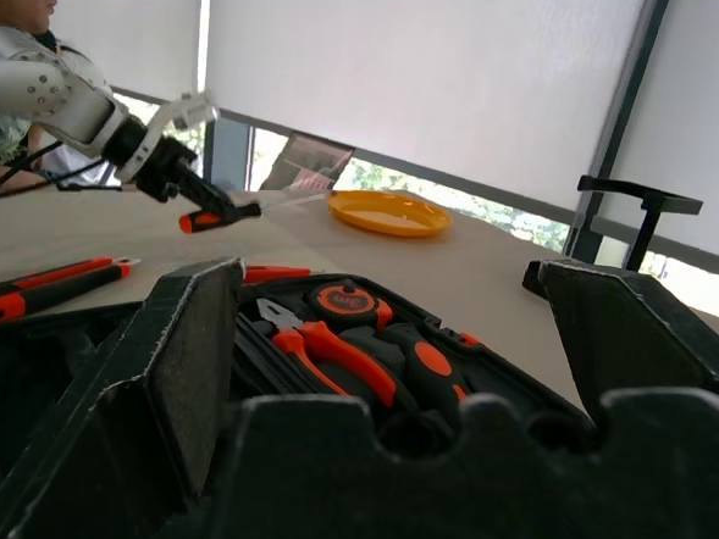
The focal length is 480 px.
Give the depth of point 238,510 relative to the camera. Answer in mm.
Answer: 41 millimeters
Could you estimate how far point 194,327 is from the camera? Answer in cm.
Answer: 7.2 centimeters
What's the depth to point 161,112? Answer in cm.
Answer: 43.1 centimeters
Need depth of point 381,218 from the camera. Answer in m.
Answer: 0.749 meters
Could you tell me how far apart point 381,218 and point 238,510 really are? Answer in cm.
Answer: 71.6 centimeters
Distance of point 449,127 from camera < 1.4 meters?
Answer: yes
